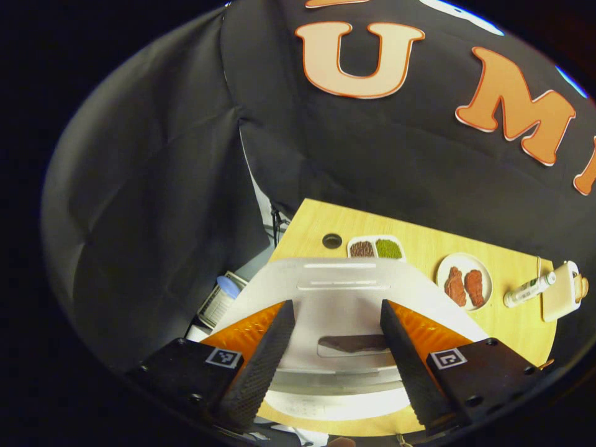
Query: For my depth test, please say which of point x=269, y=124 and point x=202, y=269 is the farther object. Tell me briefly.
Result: From the camera's viewpoint, the farther of point x=269, y=124 and point x=202, y=269 is point x=202, y=269.
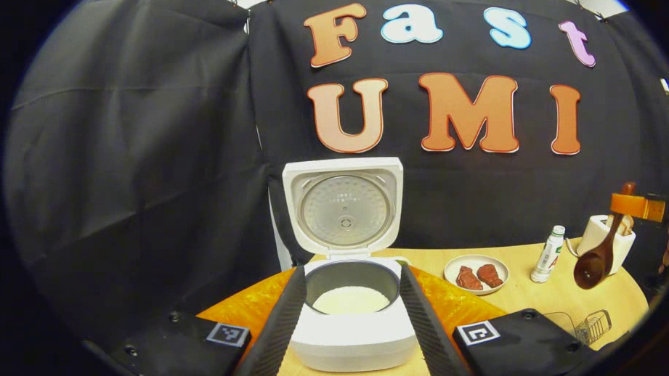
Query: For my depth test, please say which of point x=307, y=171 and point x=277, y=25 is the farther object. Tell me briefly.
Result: From the camera's viewpoint, the farther of point x=307, y=171 and point x=277, y=25 is point x=277, y=25.
